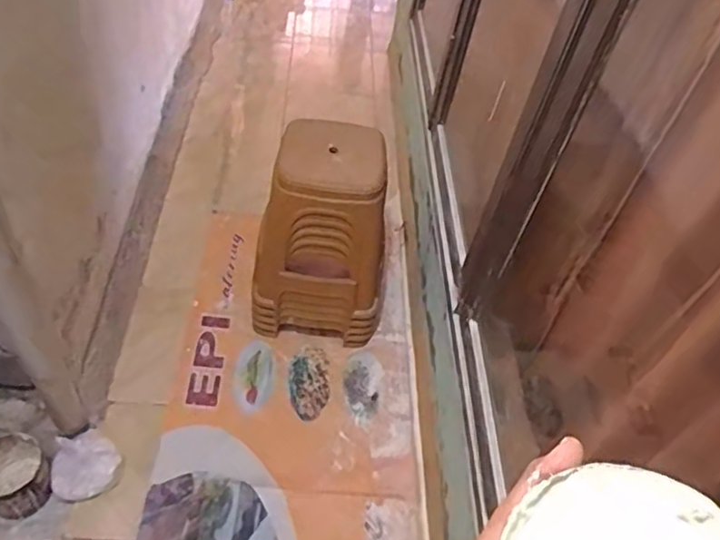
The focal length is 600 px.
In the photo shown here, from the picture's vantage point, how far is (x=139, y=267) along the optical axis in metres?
1.868

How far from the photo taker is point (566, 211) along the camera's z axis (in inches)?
55.26

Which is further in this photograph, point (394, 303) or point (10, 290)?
point (394, 303)

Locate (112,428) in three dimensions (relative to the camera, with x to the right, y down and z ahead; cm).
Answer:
(-62.5, 39.8, 150.7)

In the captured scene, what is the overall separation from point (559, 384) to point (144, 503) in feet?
3.742

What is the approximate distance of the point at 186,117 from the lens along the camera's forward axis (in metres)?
2.369

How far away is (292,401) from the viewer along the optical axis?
168.3cm

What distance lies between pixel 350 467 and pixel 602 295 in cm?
82.0

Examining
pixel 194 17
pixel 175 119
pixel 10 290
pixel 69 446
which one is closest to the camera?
pixel 10 290

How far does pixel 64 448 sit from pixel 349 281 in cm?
81.4

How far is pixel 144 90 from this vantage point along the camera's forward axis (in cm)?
215.0

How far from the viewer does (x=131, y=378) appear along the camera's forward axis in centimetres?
161.1

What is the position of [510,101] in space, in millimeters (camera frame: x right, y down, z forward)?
(417, -471, 1686)

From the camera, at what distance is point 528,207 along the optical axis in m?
1.114

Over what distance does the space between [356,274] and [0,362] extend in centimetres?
90.2

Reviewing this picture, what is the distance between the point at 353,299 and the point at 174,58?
163.5 cm

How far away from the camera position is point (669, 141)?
41.68 inches

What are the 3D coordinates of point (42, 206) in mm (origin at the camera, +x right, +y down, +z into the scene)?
(-624, -125, 1146)

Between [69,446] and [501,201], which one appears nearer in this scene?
[501,201]

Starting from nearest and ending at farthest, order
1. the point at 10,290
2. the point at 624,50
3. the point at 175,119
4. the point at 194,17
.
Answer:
the point at 624,50 < the point at 10,290 < the point at 175,119 < the point at 194,17

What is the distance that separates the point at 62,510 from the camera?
1389 millimetres

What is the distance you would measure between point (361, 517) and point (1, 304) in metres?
0.966

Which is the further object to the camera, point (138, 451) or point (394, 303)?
point (394, 303)
